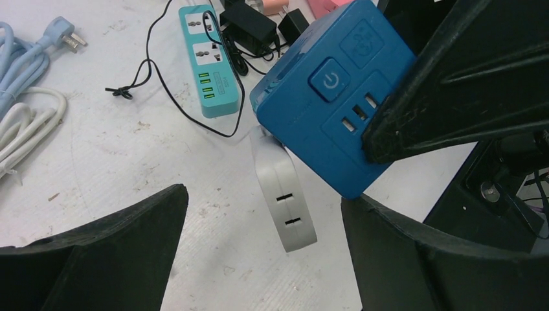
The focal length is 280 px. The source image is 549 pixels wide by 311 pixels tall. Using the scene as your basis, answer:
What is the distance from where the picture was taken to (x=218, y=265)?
0.321 m

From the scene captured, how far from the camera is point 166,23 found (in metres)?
0.408

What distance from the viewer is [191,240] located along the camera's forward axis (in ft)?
1.064

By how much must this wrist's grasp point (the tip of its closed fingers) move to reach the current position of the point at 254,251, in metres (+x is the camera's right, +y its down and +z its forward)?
(-0.016, 0.093, 0.182)

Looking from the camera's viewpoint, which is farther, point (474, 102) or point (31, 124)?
point (31, 124)

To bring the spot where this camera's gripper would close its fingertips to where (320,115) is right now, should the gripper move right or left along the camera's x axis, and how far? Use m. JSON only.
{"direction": "right", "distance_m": 0.023}

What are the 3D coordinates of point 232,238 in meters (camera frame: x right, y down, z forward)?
(-0.048, 0.094, 0.332)

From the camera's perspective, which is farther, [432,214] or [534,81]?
[432,214]

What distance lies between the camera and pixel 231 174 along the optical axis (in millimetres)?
355

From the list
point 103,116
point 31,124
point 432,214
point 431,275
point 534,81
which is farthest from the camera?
point 432,214

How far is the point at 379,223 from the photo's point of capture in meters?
0.095

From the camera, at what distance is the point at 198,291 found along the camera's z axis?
0.309 metres

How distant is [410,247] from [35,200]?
1.265ft

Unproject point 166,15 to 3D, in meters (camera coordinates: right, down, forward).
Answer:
(-0.158, -0.213, 0.412)

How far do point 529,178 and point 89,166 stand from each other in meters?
0.616

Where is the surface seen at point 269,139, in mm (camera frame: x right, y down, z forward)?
(-1, -9, 128)

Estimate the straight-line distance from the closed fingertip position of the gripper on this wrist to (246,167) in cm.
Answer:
21.4

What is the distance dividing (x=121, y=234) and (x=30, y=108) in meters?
0.363

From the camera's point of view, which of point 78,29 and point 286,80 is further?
point 78,29

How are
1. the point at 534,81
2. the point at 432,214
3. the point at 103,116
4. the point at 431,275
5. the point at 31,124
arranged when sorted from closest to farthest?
the point at 431,275 < the point at 534,81 < the point at 31,124 < the point at 103,116 < the point at 432,214

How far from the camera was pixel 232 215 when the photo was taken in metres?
0.340

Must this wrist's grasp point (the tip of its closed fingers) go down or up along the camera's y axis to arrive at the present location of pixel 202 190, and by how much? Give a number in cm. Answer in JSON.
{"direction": "down", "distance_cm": 2.2}

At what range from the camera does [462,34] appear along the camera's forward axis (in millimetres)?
93

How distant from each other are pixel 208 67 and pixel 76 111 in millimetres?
175

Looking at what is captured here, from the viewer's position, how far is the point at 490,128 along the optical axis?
10.2 cm

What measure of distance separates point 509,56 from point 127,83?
0.395m

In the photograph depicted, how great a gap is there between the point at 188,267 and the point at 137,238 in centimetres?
24.2
